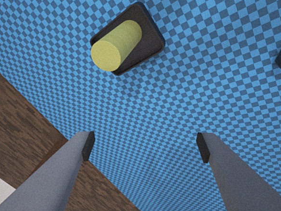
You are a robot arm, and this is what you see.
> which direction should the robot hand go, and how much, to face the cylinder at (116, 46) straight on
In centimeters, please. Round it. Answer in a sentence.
Pointing the fingers straight at the cylinder at (116, 46) calls for a shift of 3 centimeters left and 2 centimeters up.
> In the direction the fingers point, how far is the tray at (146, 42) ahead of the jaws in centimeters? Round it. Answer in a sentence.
The axial distance from the jaws to the tray at (146, 42) is 20 centimeters.
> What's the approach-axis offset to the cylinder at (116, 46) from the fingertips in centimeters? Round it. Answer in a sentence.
Depth-wise, along the approach, the cylinder at (116, 46) lies in front of the fingers by 11 centimeters.
